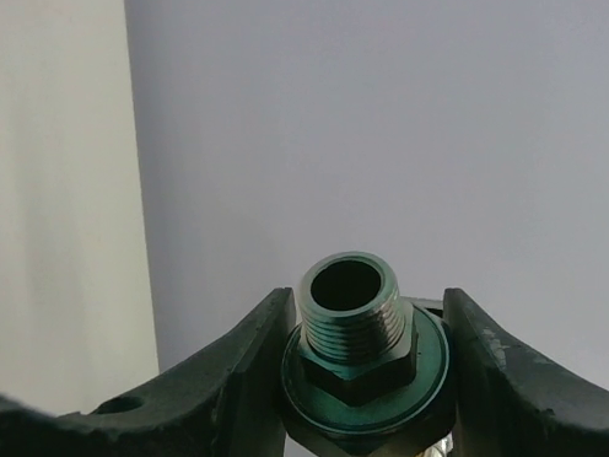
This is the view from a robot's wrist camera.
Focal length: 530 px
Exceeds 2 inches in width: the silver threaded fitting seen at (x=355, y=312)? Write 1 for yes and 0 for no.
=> 0
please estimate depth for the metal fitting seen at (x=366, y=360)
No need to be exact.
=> 4 inches
